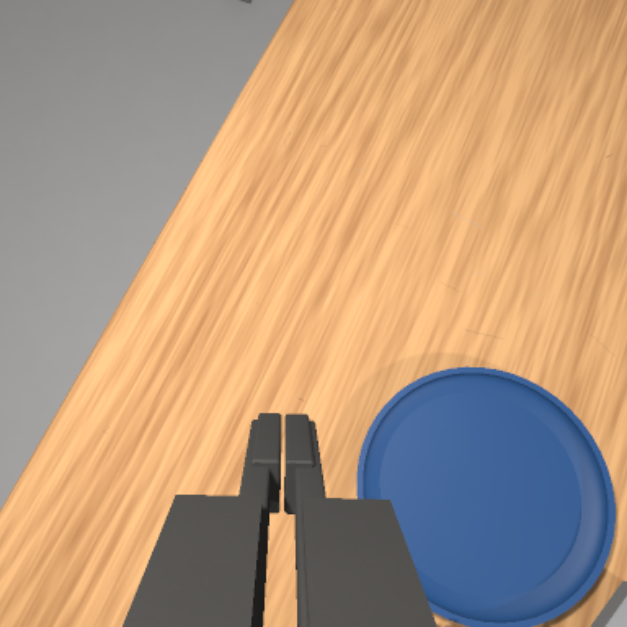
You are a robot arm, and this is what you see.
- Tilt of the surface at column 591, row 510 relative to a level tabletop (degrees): 24
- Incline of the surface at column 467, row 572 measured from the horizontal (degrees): 0
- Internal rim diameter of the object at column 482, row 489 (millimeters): 146
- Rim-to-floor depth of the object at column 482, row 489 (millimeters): 9
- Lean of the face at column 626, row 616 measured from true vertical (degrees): 89
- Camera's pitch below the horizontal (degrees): 72
